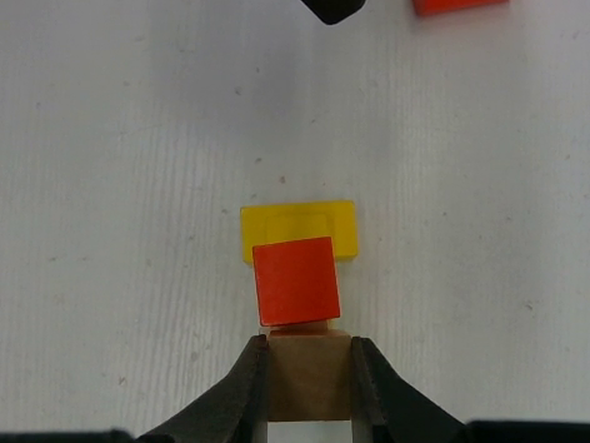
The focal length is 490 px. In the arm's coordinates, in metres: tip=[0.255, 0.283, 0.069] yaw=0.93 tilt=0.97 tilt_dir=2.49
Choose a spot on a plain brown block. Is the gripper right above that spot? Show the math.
Plain brown block: pixel (308, 363)
Going straight down, the gripper lands at: (315, 337)
Offset right in the image: about -0.002 m
Offset up in the image: about -0.007 m
Image right, in the arm's axes = (cos(yaw), sin(yaw)) = (cos(0.93), sin(0.93)) = (0.598, 0.802)
Image up, in the arm's axes = (-sin(yaw), cos(yaw)) = (-0.802, 0.598)
Move = offset right * image right + offset up * image up = -0.002 * (0.598, 0.802) + (-0.007) * (-0.802, 0.598) = (0.004, -0.006) m
Target = tip + move = (0.255, 0.283) + (0.004, -0.006) = (0.259, 0.277) m
Length of the move = sqrt(0.004^2 + (-0.006)^2) = 0.007 m
Lined up (within 0.02 m)? 0.007 < 0.02, so yes
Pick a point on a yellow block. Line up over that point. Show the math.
Yellow block: pixel (278, 223)
Going straight down, the gripper lands at: (315, 337)
Offset right in the image: about -0.015 m
Offset up in the image: about 0.047 m
Image right, in the arm's axes = (cos(yaw), sin(yaw)) = (cos(0.93), sin(0.93)) = (0.598, 0.802)
Image up, in the arm's axes = (-sin(yaw), cos(yaw)) = (-0.802, 0.598)
Move = offset right * image right + offset up * image up = -0.015 * (0.598, 0.802) + 0.047 * (-0.802, 0.598) = (-0.047, 0.016) m
Target = tip + move = (0.255, 0.283) + (-0.047, 0.016) = (0.208, 0.299) m
Length of the move = sqrt((-0.047)^2 + 0.016^2) = 0.050 m
Lined up to begin with (within 0.02 m)? 0.050 >= 0.02, so no
